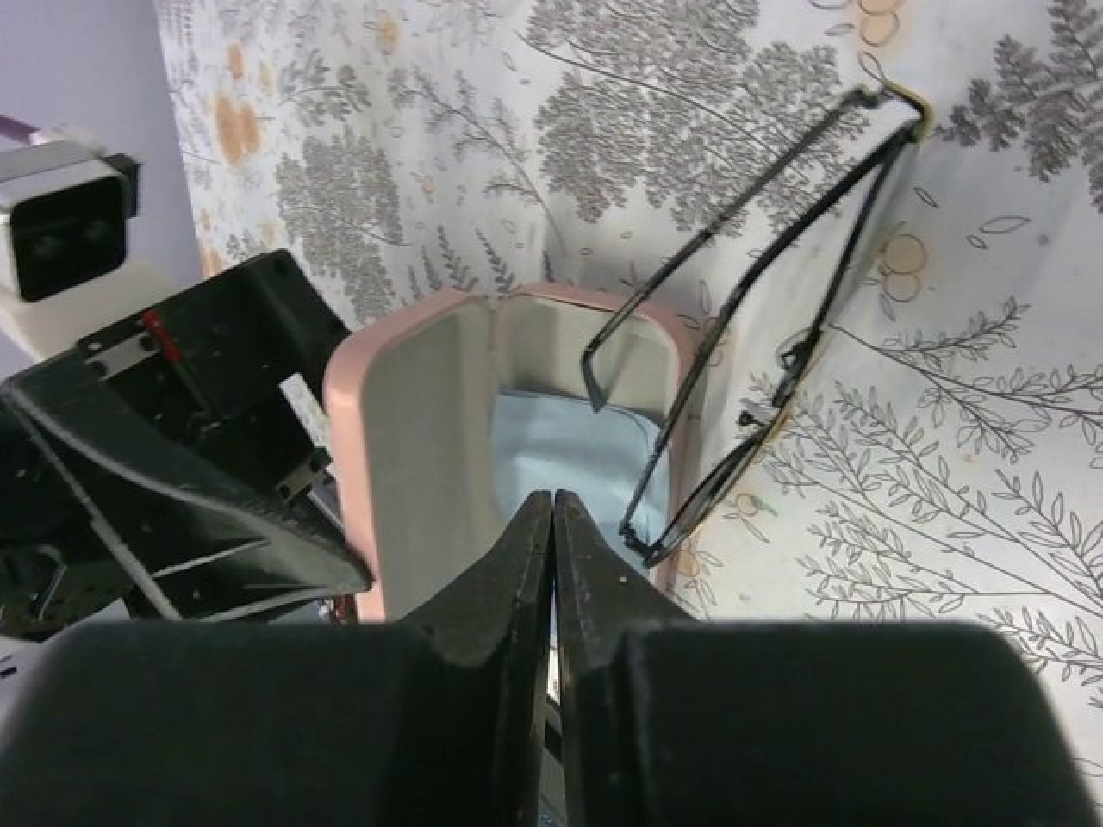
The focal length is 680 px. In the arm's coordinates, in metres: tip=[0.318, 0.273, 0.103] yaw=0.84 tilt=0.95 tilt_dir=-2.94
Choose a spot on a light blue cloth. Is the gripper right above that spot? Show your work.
Light blue cloth: at (548, 440)
Going straight down, the gripper lands at: (770, 413)
Error right in the image: about -0.077 m
Error up in the image: about -0.026 m
Image right, in the arm's axes = (cos(yaw), sin(yaw)) = (cos(0.84), sin(0.84)) = (0.667, 0.745)
Image up, in the arm's axes = (-sin(yaw), cos(yaw)) = (-0.745, 0.667)
Move = error right * image right + error up * image up = -0.077 * (0.667, 0.745) + (-0.026) * (-0.745, 0.667) = (-0.032, -0.075) m
New position = tip + move = (0.318, 0.273) + (-0.032, -0.075) = (0.286, 0.198) m
Distance to move = sqrt((-0.032)^2 + (-0.075)^2) = 0.082 m
Lined up (within 0.02 m)? 0.082 >= 0.02, so no
